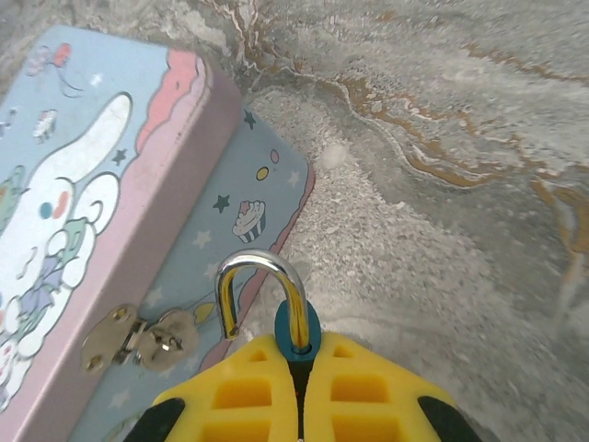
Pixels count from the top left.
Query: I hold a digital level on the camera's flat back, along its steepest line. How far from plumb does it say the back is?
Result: 57°
